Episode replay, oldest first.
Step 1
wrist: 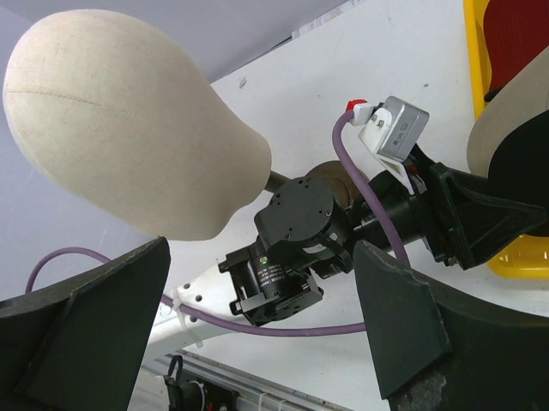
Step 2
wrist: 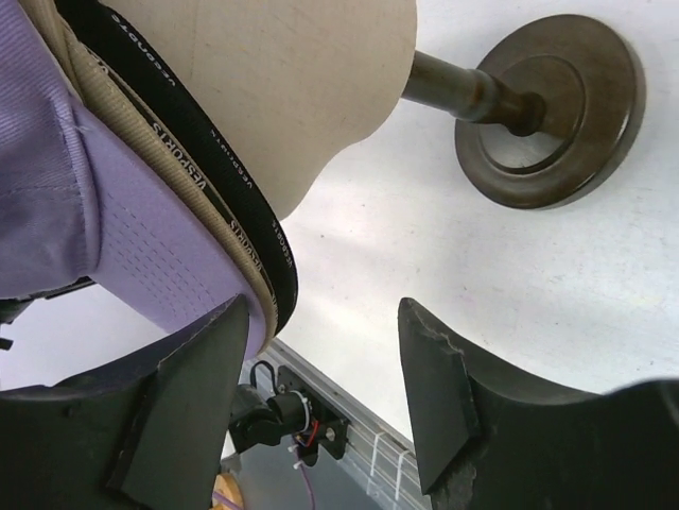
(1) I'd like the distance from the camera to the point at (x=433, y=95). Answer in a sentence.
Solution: Looking through the camera, the point at (x=433, y=95) is about 26.3 centimetres away.
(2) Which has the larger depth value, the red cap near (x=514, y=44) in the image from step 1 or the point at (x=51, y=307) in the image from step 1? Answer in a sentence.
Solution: Between the red cap near (x=514, y=44) in the image from step 1 and the point at (x=51, y=307) in the image from step 1, the greater distance from the camera belongs to the red cap near (x=514, y=44) in the image from step 1.
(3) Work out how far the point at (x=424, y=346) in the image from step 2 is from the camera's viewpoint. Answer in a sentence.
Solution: The point at (x=424, y=346) in the image from step 2 appears at a camera distance of 11.1 centimetres.
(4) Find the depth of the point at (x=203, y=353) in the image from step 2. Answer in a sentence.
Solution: From the look of it, the point at (x=203, y=353) in the image from step 2 is 10.1 centimetres from the camera.
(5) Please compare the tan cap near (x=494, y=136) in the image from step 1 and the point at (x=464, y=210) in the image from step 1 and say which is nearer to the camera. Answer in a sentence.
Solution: Of the tan cap near (x=494, y=136) in the image from step 1 and the point at (x=464, y=210) in the image from step 1, the lower depth value goes to the point at (x=464, y=210) in the image from step 1.
